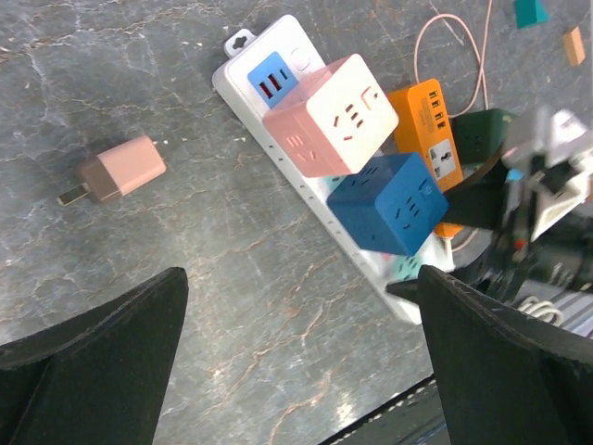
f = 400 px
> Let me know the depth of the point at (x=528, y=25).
The camera is 51.0 cm from the point at (x=528, y=25).
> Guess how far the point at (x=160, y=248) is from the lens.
Estimated at 28.8 cm.
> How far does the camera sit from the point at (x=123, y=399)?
It's about 9.7 cm away.
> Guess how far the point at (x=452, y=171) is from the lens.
About 41.1 cm from the camera.
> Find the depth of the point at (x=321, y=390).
Estimated at 37.4 cm.
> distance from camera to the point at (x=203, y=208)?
It's 30.4 cm away.
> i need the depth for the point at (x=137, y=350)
10.5 cm or so.
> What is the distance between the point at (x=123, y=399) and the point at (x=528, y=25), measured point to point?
Around 61.5 cm.
